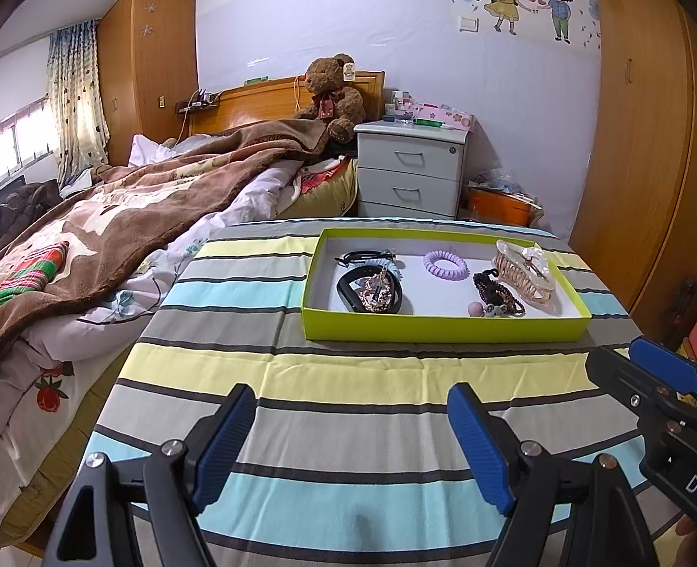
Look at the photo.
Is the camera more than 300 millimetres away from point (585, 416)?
No.
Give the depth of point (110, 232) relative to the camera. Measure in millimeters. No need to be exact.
560 millimetres.
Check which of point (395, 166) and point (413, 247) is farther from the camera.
Point (395, 166).
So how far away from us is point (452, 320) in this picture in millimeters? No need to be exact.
222 millimetres.
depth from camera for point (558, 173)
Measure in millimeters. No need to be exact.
1107 millimetres.
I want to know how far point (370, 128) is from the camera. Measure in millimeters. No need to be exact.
985 millimetres.
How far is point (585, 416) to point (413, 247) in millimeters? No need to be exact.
265 millimetres.
